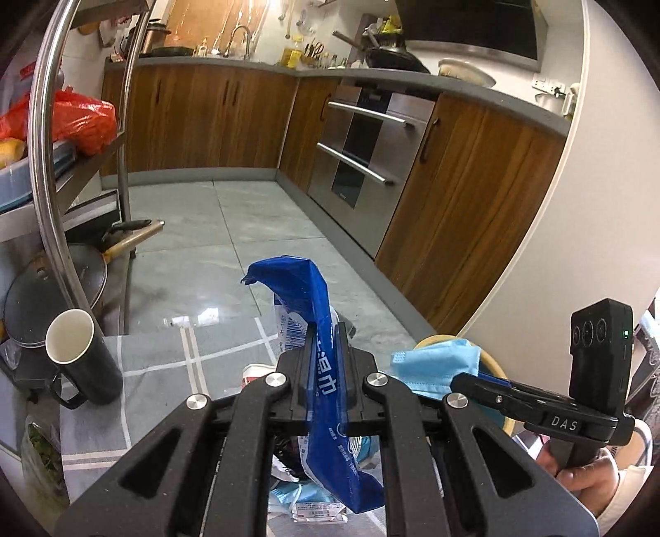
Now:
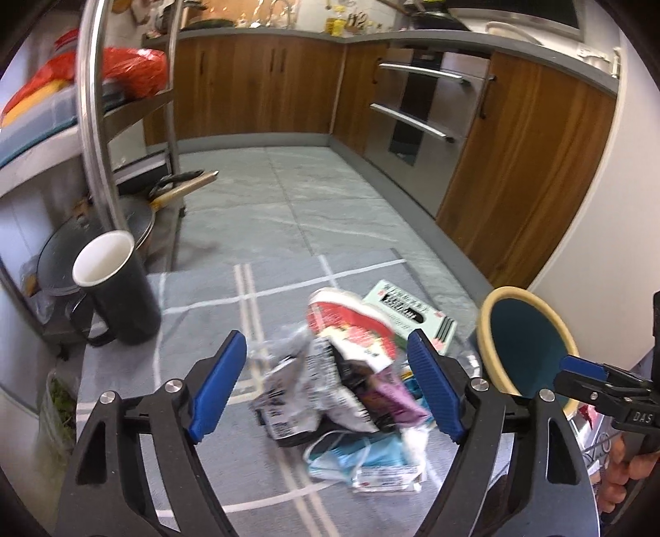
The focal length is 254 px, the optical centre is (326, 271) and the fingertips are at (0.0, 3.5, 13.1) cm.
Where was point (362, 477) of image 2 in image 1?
[298, 510]
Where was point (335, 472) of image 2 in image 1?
[278, 507]
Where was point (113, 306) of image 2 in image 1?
[83, 377]
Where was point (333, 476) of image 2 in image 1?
[277, 509]
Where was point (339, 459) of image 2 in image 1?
[279, 497]
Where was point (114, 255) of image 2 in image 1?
[80, 336]
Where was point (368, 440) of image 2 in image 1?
[299, 483]
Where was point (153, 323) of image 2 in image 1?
[116, 385]
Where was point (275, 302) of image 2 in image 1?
[218, 366]
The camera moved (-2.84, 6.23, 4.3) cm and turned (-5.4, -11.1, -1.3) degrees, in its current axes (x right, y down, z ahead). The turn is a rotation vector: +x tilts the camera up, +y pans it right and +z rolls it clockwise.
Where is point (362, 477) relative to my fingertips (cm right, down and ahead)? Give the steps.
Match in image 1: (298, 510)
Lens distortion: too large to triangulate
Estimated depth ≈ 15.9 cm
Right of the camera ≈ 3.0 cm
Down from the camera ≈ 17.2 cm
Offset = (right, down, depth) − fingertips = (3.0, 17.2, 15.9) − (0.0, 3.5, 13.1) = (3.0, 13.7, 2.8) cm
Between the fingers? no
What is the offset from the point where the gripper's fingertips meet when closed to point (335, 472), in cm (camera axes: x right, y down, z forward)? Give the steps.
Match in image 1: (278, 507)
Lens distortion: too large to triangulate
Estimated depth ≈ 16.9 cm
Right of the camera ≈ 0.8 cm
Down from the camera ≈ 17.4 cm
Offset = (right, down, depth) − fingertips = (0.8, 17.4, 16.9) − (0.0, 3.5, 13.1) = (0.8, 13.9, 3.8) cm
Between the fingers? no
